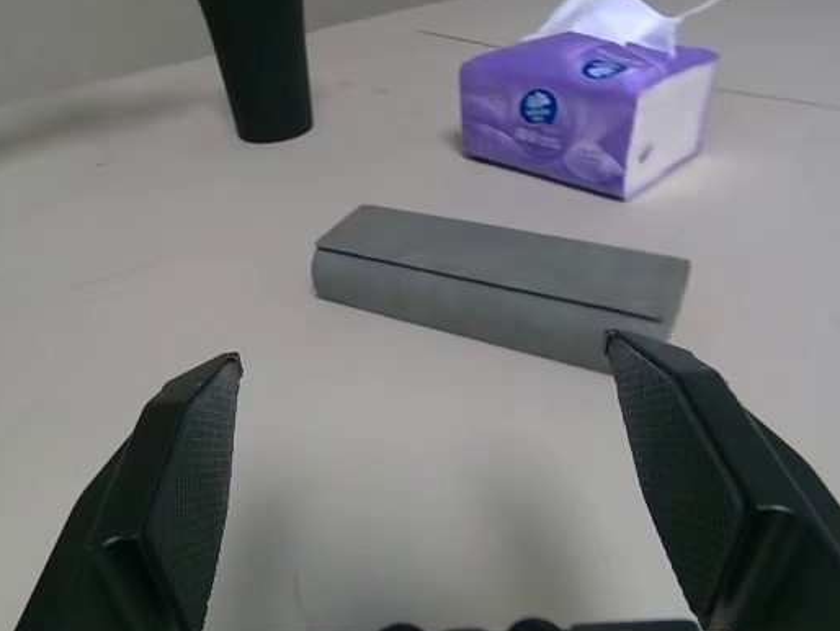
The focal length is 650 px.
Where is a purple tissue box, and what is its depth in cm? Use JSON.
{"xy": [603, 116], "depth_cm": 34.0}
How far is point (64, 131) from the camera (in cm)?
56.6
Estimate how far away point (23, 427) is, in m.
0.249
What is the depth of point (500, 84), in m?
0.382
